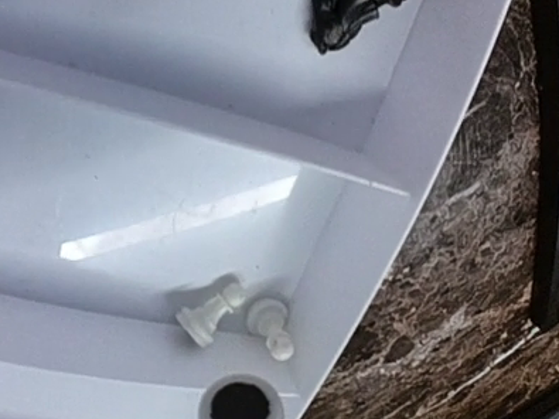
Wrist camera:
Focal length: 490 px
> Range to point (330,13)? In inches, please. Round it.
5 in.
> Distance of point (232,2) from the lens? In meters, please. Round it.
0.12 m.
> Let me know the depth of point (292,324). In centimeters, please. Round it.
18 cm.
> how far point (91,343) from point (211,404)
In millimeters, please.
81 mm.
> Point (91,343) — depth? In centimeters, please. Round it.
15 cm.
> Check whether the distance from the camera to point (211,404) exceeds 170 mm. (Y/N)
N.
